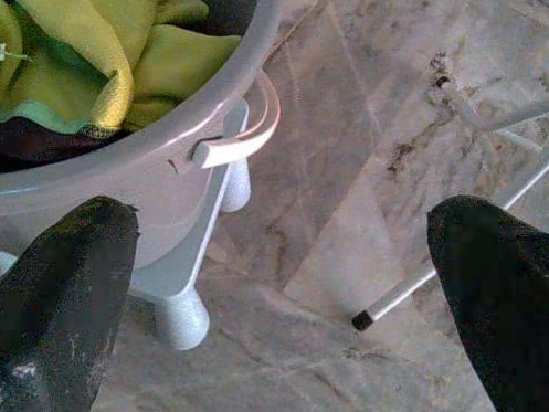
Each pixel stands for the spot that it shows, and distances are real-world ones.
How much distance lies between the point at (262,284) and the point at (422,71), point to point? A rough figure will do.
25 in.

How much distance lies between the point at (241,234) and the point at (249,288), point to point? A rough figure will do.
4 in.

How much distance separates the camera from the point at (23,160)? A rough figure will do.
8 in.

Let me check the distance from the point at (23,160) to the point at (305,222). A rough figure will do.
27 in.

